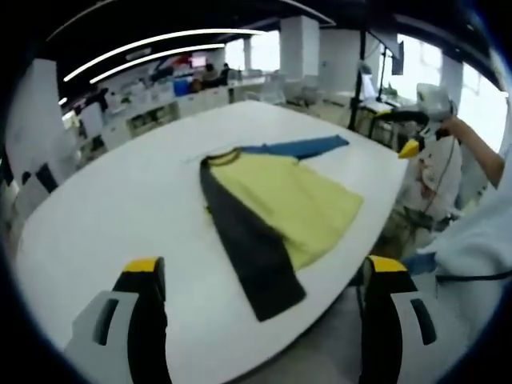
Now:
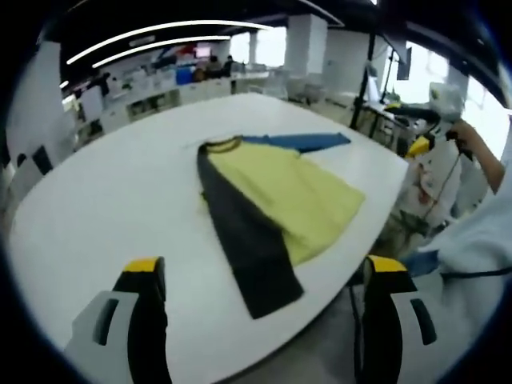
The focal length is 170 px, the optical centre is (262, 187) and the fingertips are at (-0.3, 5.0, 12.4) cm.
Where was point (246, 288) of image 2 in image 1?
[252, 293]
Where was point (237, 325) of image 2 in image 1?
[241, 328]
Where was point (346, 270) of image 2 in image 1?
[346, 273]
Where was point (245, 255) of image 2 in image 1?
[247, 264]
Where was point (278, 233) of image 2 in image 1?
[278, 240]
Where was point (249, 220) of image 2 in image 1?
[251, 230]
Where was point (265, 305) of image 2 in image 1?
[269, 308]
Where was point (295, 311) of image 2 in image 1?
[298, 313]
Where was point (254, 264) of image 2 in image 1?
[255, 273]
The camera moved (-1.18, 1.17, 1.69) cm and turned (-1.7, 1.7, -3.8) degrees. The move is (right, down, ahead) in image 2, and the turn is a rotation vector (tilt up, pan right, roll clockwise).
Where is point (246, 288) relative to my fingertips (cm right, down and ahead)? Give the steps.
In image 1: (252, 293)
Lens distortion: too large to triangulate
Estimated depth ≈ 21.3 cm
Right of the camera ≈ -2.3 cm
Down from the camera ≈ 14.6 cm
Offset = (right, down, depth) - fingertips = (-2.3, 14.6, 21.3) - (-0.3, 5.0, 12.4) = (-2.0, 9.6, 8.9) cm
Is that point where the fingertips would close? no
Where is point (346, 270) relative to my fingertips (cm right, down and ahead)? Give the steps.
In image 1: (346, 273)
Lens distortion: noticeable, but triangulation still works here
Corrected for the turn = (346, 273) rotated by (1.7, -1.7, 3.8) degrees = (333, 271)
Shift in x = 333 - 346 = -13 px
Pixels from centre = 333 - 262 = 71 px
Depth = (focal length · move right - pixels from centre · move ahead) / shift = (170 · (-1.18) - 71 · 1.69) / (-13) = (-200.6 - 119.99) / (-13) = -320.59 / (-13) = 24.7 cm
Right of the camera ≈ 14.8 cm
Down from the camera ≈ 14.7 cm
Offset = (right, down, depth) - fingertips = (14.8, 14.7, 24.7) - (-0.3, 5.0, 12.4) = (15.1, 9.7, 12.3) cm
Is that point where the fingertips would close? no
